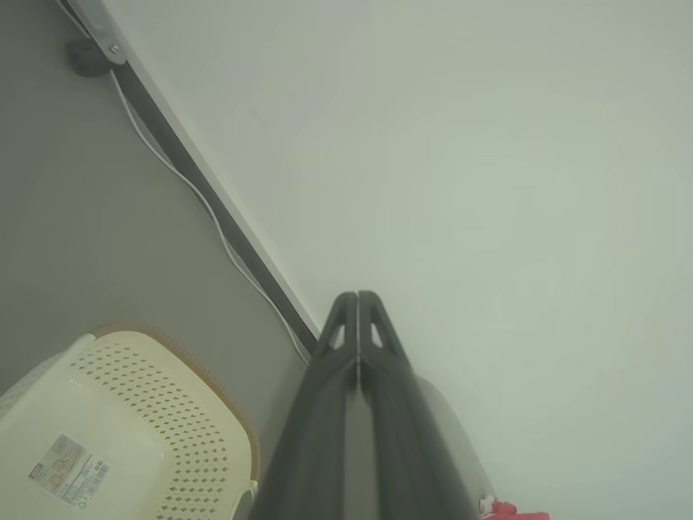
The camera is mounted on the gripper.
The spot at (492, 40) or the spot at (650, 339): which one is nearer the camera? the spot at (492, 40)
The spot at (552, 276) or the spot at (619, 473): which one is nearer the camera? the spot at (552, 276)
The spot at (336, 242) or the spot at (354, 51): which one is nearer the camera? the spot at (354, 51)
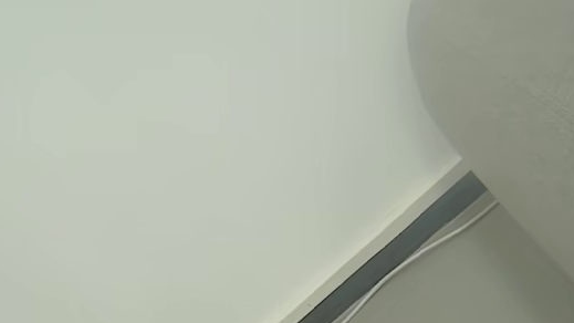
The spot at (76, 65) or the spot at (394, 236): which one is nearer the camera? the spot at (76, 65)
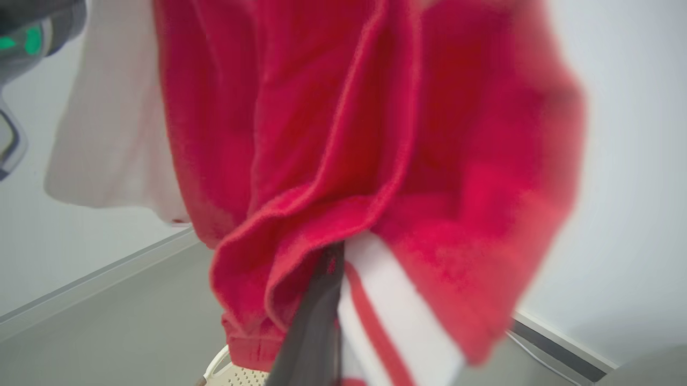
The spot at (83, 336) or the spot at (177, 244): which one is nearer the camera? the spot at (83, 336)
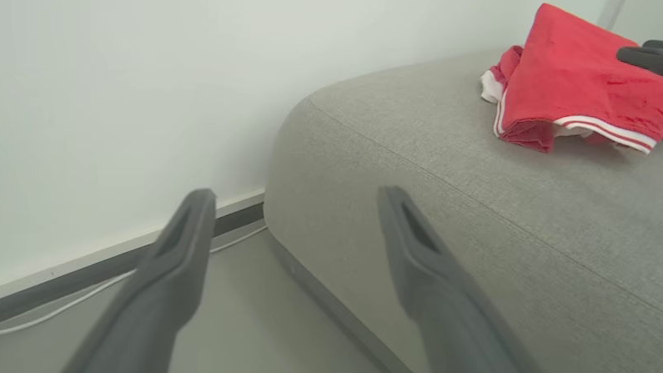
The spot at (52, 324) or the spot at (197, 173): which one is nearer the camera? the spot at (52, 324)
